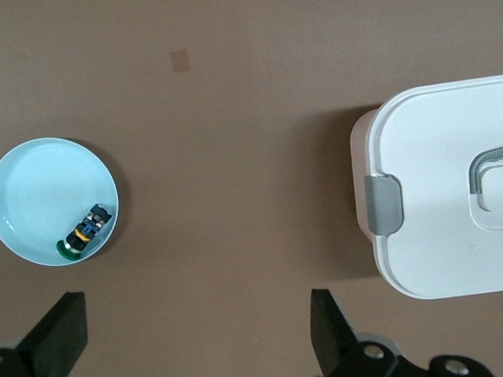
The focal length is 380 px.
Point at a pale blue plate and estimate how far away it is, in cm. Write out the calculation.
Location: (46, 184)
Endpoints: (52, 138), (52, 265)
Span in the image = 265 - 138 = 127 px
Actual span ≈ 18.2 cm
Distance from the camera = focal length · actual span / span in the image = 380 · 18.2 / 127 = 54.5 cm
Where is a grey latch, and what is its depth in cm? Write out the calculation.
Location: (384, 203)
Endpoints: (382, 175), (387, 235)
Span in the image = √((387 - 382)² + (235 - 175)²) = 60 px
Actual span ≈ 6.5 cm
Distance from the camera = focal length · actual span / span in the image = 380 · 6.5 / 60 = 41.2 cm
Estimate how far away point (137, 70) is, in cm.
53.6
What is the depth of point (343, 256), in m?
0.569
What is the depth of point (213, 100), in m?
0.542
